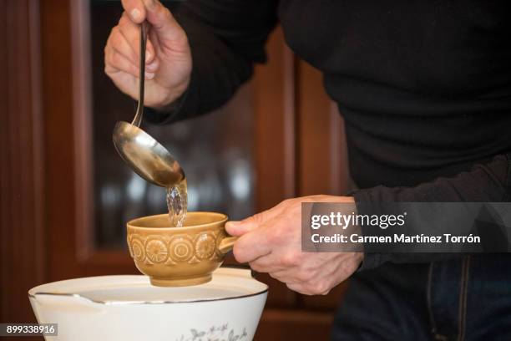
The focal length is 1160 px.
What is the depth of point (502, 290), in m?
1.421
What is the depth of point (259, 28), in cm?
174.3
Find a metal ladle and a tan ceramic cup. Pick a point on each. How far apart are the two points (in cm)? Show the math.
Metal ladle: at (144, 142), depth ~ 130.6 cm
Tan ceramic cup: at (179, 247), depth ~ 123.0 cm
Difference in the image plane ~ 12.2 cm
Depth difference = 130.6 - 123.0 = 7.6 cm
Straight-line distance = sqrt(difference in the image plane**2 + depth difference**2) = sqrt(12.2**2 + 7.6**2) = 14.4 cm
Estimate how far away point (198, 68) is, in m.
1.586
